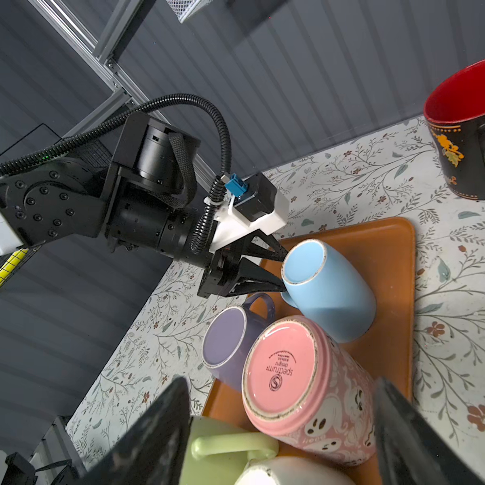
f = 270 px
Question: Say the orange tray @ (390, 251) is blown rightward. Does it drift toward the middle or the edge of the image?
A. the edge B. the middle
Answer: A

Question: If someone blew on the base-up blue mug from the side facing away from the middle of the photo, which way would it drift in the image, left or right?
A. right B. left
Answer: B

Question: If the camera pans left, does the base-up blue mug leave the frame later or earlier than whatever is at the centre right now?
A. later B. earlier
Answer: B

